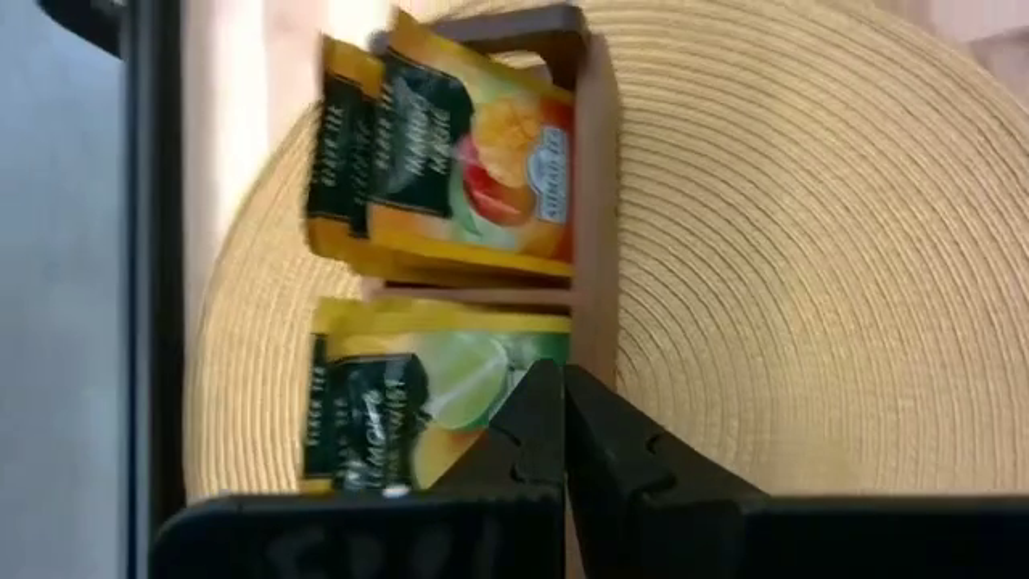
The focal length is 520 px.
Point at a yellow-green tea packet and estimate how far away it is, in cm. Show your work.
Location: (470, 203)
Edges: (465, 261), (490, 60)
Size in the image = √((490 - 465)² + (261 - 60)²) = 203 px
Actual size ≈ 6.3 cm
Distance = focal length · actual size / size in the image = 520 · 6.3 / 203 = 16.1 cm
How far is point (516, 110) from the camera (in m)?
0.16
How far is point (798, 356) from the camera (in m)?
0.18
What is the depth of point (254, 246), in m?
0.25
